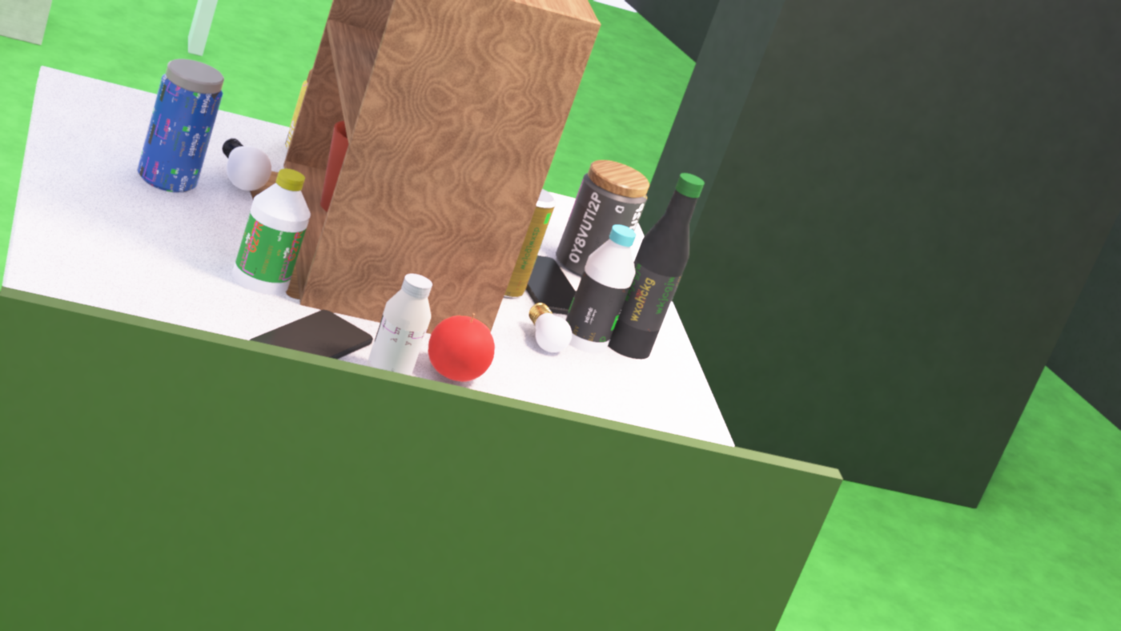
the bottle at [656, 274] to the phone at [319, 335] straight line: 0.43 meters
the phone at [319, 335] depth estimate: 2.34 meters
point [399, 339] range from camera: 2.28 meters
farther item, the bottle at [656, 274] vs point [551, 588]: the bottle at [656, 274]
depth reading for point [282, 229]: 2.37 meters
